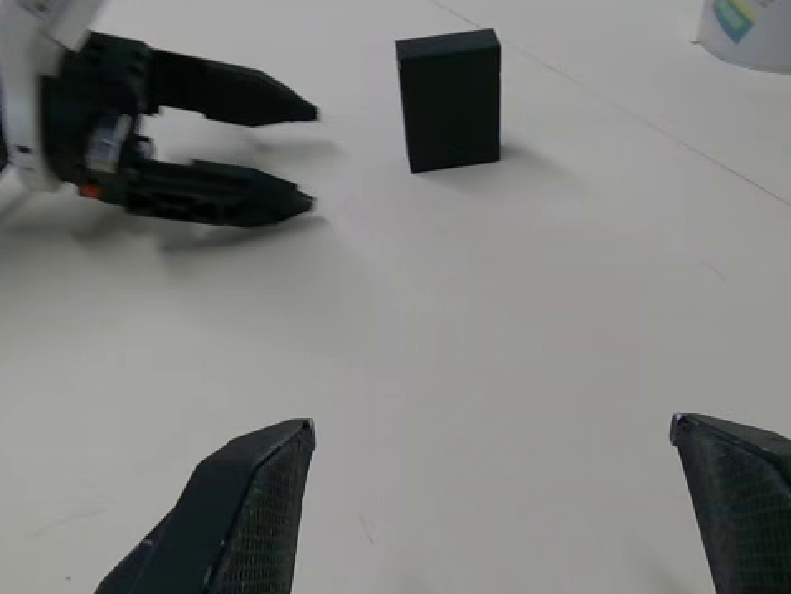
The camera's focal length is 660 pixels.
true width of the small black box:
4.1 centimeters
